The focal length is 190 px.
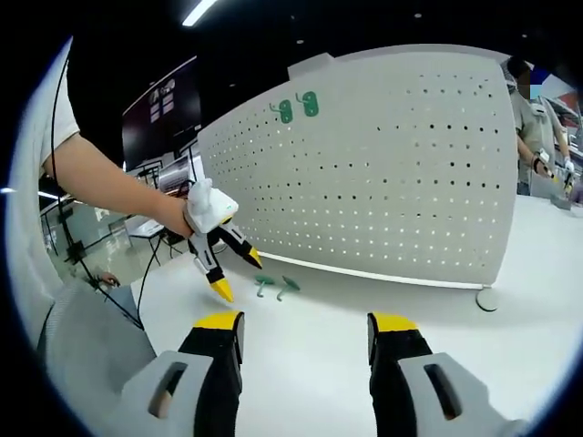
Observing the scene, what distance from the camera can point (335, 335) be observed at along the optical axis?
23.3cm

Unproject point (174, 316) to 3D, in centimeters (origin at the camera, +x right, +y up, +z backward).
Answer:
(-25.9, -18.6, -29.3)

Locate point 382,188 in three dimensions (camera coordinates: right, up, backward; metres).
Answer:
(0.118, 0.054, -0.267)

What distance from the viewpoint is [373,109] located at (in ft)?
0.739

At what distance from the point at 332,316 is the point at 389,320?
205 mm

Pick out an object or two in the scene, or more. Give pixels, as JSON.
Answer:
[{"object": "person", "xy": [524, 118]}]

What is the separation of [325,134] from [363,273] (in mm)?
256

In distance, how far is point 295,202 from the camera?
368 millimetres

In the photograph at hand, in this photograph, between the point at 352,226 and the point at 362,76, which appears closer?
the point at 362,76

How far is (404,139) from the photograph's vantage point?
0.726 ft

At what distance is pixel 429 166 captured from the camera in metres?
0.214

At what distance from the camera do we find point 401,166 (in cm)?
23.9

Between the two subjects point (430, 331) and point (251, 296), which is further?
point (251, 296)

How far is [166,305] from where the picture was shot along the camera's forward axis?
0.325m

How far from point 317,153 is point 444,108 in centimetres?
21.5

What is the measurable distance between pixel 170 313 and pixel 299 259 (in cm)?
31.3

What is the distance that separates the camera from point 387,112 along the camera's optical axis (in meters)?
0.217
